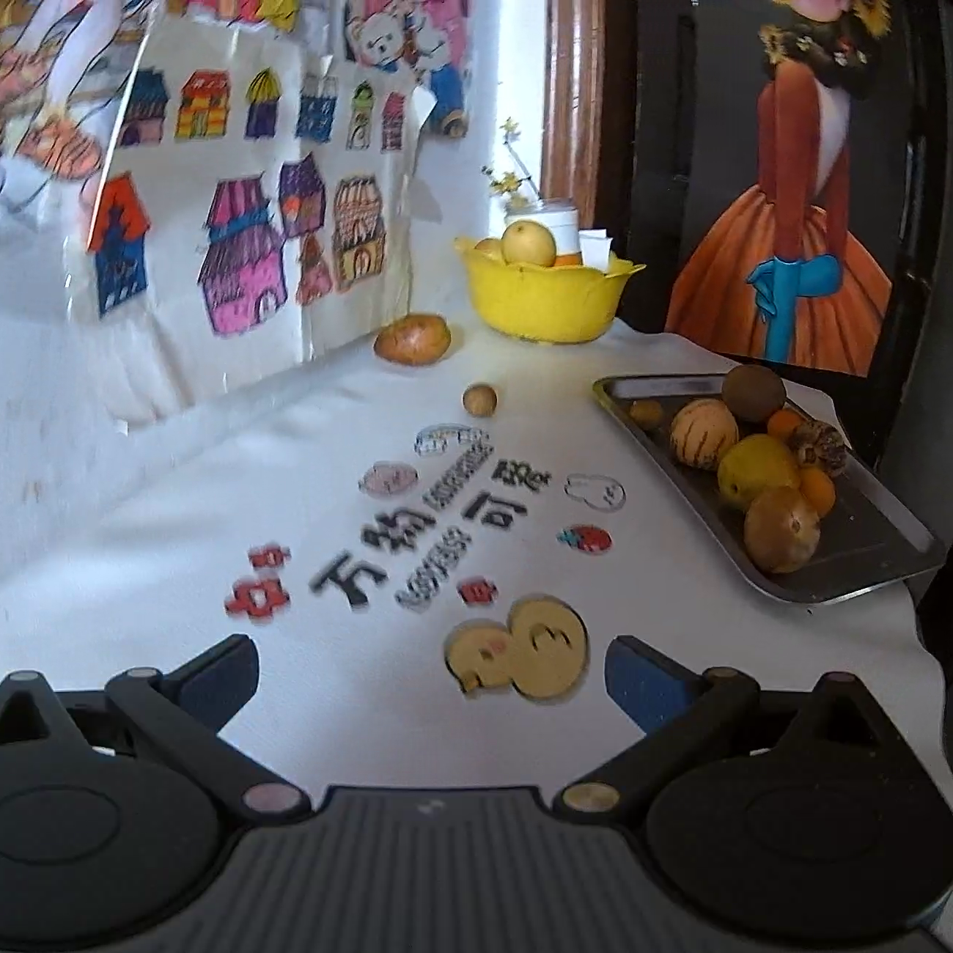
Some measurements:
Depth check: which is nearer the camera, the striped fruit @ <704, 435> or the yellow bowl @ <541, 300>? the striped fruit
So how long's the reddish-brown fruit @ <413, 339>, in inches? 2.8in
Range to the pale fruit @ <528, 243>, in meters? 0.474m
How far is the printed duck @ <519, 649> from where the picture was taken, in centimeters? 23.1cm
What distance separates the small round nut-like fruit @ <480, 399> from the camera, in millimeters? 411mm
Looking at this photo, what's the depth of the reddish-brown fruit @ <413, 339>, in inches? 18.9in
